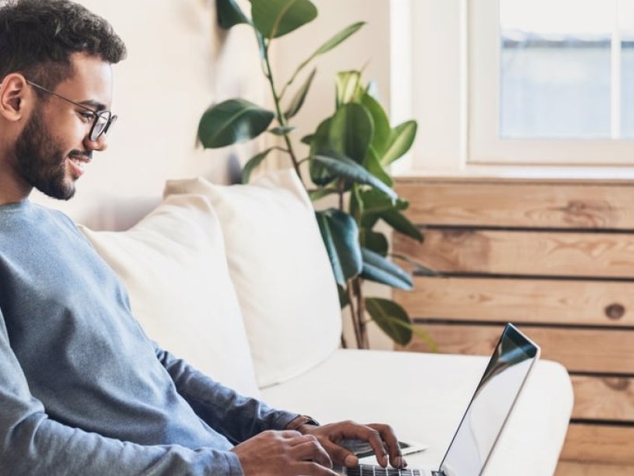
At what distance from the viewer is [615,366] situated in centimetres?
308

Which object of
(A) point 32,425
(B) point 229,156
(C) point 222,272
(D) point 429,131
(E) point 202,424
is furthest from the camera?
(D) point 429,131

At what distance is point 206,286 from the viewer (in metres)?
1.94

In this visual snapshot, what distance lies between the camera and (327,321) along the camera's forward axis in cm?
246

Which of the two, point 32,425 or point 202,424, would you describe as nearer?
point 32,425

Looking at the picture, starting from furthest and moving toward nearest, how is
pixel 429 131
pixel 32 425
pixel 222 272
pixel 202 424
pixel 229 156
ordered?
pixel 429 131 > pixel 229 156 > pixel 222 272 > pixel 202 424 > pixel 32 425

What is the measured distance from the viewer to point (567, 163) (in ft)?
11.0

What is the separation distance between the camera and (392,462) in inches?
61.9

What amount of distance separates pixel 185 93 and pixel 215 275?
0.65m

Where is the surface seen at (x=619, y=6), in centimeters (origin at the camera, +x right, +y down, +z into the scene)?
(84, -64, 331)

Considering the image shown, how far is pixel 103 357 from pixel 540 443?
888mm

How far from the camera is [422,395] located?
2.22 meters

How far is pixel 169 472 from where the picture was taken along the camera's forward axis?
1262 millimetres

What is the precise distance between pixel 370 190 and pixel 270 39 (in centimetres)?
44

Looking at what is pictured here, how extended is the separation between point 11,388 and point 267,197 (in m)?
1.29

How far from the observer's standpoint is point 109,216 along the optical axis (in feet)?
6.99

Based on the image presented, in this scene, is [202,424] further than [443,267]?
No

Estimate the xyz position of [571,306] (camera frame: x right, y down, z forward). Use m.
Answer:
(0.66, 0.18, 3.07)

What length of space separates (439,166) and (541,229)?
0.42 m

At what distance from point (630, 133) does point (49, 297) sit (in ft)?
7.91

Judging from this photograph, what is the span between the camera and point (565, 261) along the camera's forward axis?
3.06 meters

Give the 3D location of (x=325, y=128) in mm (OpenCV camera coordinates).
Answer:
(21, -257, 2762)

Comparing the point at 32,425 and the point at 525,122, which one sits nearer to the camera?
the point at 32,425
